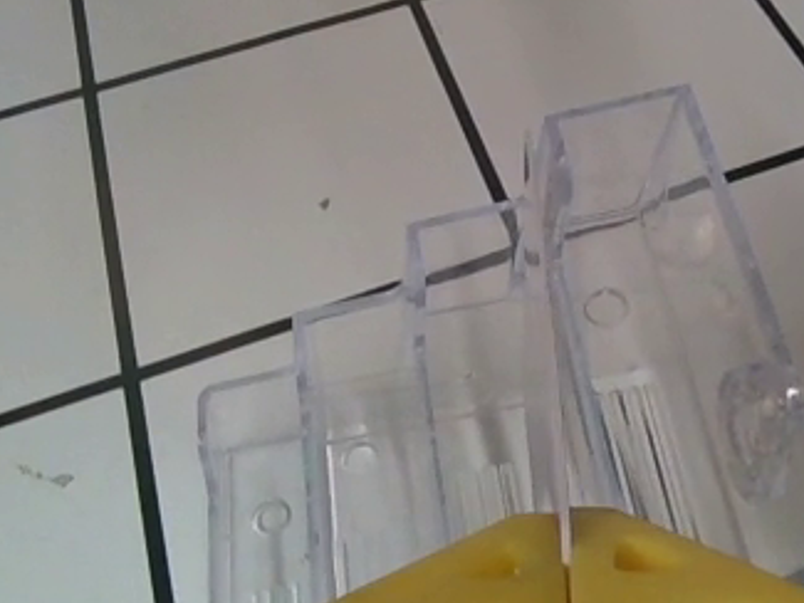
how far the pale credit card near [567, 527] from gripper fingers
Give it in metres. About 0.011 m.
